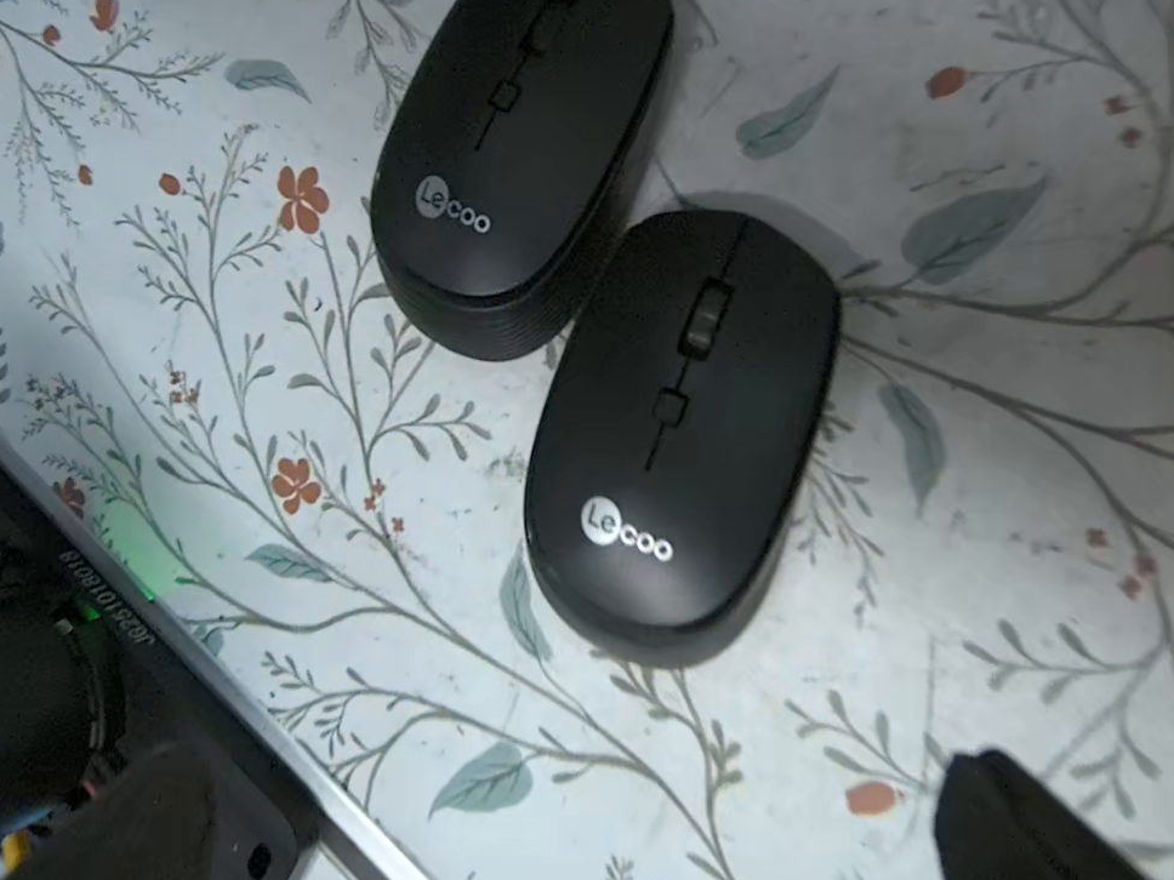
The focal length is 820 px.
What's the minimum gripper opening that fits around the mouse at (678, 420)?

roughly 5.6 centimetres

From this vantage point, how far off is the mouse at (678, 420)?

roughly 17.1 centimetres

